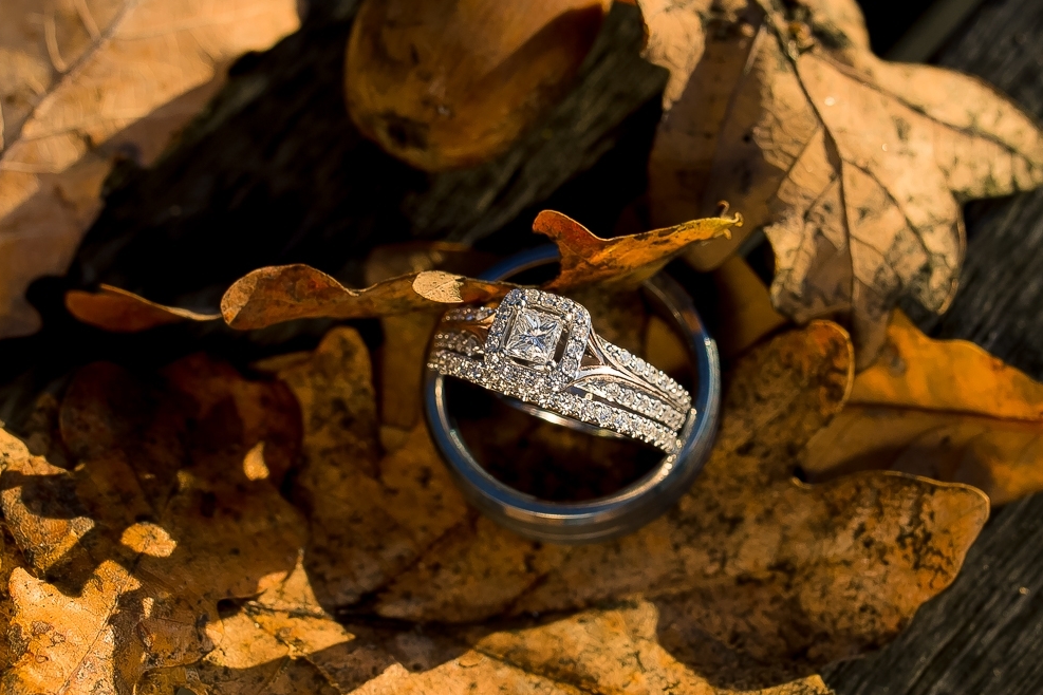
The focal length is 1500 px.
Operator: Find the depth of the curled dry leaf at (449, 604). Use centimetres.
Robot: 11.5 cm or so.
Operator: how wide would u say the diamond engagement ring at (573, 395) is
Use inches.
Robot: Around 0.8 in, I'd say.
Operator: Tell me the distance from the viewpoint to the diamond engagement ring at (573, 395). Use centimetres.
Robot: Its depth is about 10.4 cm.
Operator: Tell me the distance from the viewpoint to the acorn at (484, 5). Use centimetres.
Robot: 11.5 cm, roughly.
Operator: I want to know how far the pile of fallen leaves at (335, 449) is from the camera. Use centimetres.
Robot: Somewhere near 11.7 cm.
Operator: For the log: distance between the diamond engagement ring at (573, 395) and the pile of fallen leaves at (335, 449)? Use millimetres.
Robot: They're about 23 mm apart.
